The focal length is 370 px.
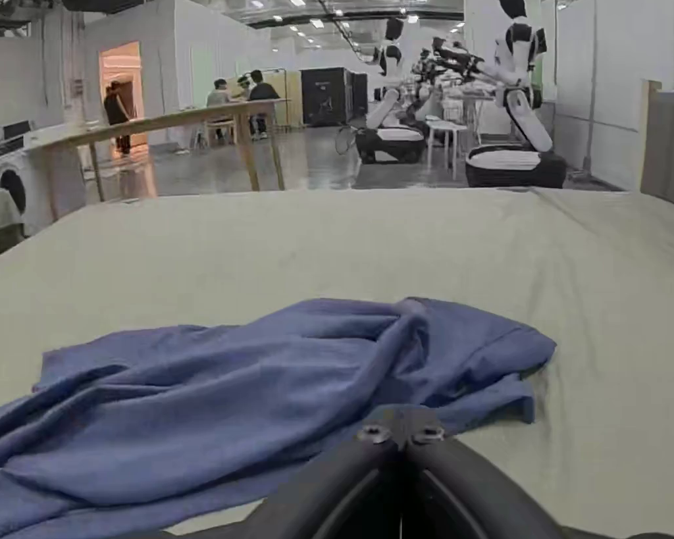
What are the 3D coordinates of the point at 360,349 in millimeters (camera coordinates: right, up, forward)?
(19, -68, 312)

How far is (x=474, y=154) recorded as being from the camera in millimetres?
2456

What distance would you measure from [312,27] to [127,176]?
15.952 feet

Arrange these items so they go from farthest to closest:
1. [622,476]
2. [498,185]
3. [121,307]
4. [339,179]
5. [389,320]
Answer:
1. [339,179]
2. [498,185]
3. [121,307]
4. [389,320]
5. [622,476]

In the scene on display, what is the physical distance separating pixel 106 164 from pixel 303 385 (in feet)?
24.66

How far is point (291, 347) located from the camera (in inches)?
12.31

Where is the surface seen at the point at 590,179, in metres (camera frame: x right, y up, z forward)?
(2.245, 0.806, 2.740)

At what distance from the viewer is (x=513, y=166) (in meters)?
2.20

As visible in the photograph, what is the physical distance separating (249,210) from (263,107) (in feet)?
3.97

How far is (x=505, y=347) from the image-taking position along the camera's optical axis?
328 millimetres

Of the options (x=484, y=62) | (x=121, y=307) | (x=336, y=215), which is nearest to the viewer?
(x=121, y=307)

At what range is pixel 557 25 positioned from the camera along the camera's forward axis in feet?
9.35

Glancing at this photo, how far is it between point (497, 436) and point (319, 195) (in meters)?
0.90

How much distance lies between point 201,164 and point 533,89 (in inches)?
179.32

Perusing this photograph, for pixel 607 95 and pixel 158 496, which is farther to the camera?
pixel 607 95

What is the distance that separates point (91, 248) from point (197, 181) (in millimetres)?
3633

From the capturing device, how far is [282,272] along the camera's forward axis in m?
0.61

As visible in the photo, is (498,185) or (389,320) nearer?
(389,320)

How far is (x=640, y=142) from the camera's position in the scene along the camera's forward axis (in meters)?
0.87

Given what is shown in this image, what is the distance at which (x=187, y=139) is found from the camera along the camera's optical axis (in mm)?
6650

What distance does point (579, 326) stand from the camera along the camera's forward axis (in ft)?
1.28

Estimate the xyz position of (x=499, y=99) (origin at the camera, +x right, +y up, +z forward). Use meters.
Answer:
(1.118, 1.208, 2.279)

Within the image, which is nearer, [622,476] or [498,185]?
[622,476]
